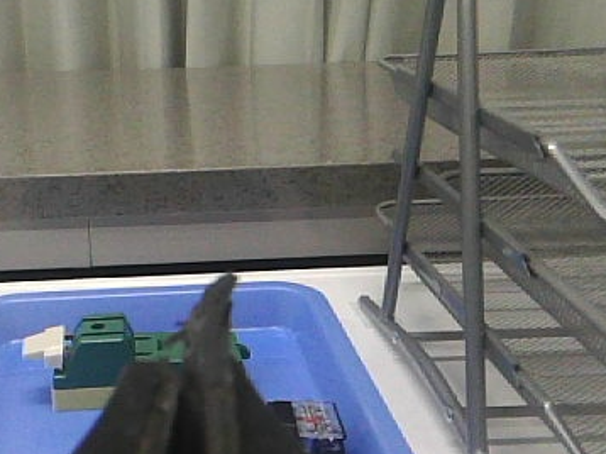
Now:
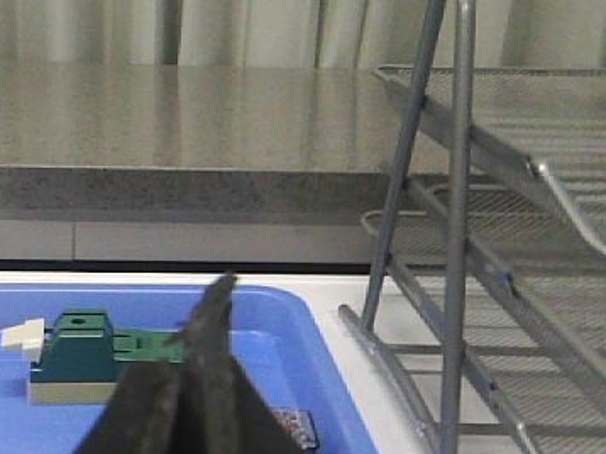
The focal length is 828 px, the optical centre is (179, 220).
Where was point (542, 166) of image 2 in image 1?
[552, 146]
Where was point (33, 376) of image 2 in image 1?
[56, 383]
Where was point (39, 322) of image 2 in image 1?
[59, 329]
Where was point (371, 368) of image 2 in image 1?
[395, 357]
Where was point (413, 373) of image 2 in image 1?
[438, 360]
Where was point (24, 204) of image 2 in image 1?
[39, 213]
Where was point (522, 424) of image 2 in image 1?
[549, 404]
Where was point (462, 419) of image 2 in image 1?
[489, 402]
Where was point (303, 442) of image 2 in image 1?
[330, 434]
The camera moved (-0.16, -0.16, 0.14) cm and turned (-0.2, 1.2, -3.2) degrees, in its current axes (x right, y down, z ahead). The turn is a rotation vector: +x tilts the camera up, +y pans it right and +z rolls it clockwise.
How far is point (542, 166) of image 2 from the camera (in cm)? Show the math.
In image 1: (552, 146)
Lens distortion: small
Corrected for the turn = (552, 146) rotated by (0.2, -1.2, 3.2) degrees = (535, 164)
Disparity in x = 535 - 542 = -7 px, too small to triangulate
Depth by eye ≈ 36.9 cm
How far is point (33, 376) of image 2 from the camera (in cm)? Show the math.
In image 1: (56, 383)
Lens distortion: small
Corrected for the turn = (56, 383) rotated by (0.2, -1.2, 3.2) degrees = (29, 373)
Disparity in x = 29 - 33 = -4 px, too small to triangulate
Depth by eye ≈ 51.2 cm
